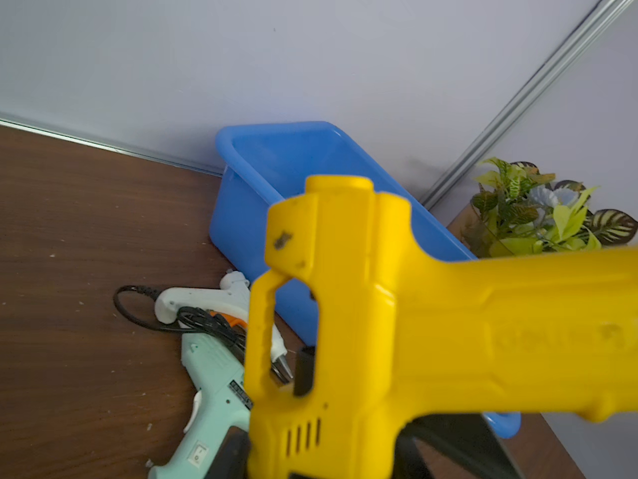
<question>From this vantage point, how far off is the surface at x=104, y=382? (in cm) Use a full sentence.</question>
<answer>The surface at x=104, y=382 sits 25.2 cm from the camera.</answer>
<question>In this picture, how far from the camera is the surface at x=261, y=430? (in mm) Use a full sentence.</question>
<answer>From the viewpoint of this photo, the surface at x=261, y=430 is 72 mm away.</answer>
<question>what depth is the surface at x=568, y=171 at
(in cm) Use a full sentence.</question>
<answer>Relative to the camera, the surface at x=568, y=171 sits at a depth of 64.5 cm.</answer>
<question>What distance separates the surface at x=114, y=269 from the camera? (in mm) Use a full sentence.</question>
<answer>From the viewpoint of this photo, the surface at x=114, y=269 is 316 mm away.</answer>
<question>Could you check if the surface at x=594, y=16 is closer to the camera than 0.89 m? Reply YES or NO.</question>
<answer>YES.</answer>
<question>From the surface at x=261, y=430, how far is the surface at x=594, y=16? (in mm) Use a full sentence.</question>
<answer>The 3D distance between the surface at x=261, y=430 and the surface at x=594, y=16 comes to 824 mm.</answer>
